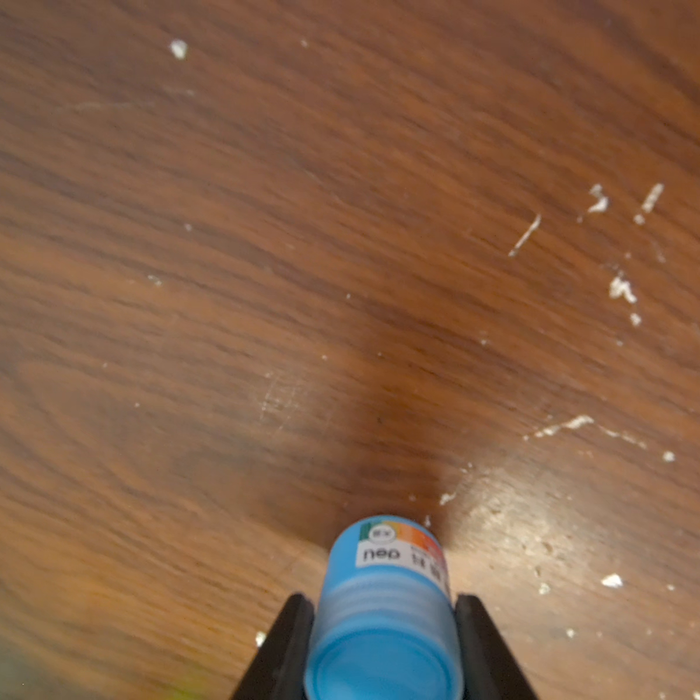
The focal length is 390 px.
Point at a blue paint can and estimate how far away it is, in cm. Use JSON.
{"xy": [385, 650], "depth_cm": 7.1}
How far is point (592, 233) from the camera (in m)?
0.08
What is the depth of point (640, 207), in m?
0.08
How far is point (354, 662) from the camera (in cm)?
7.1
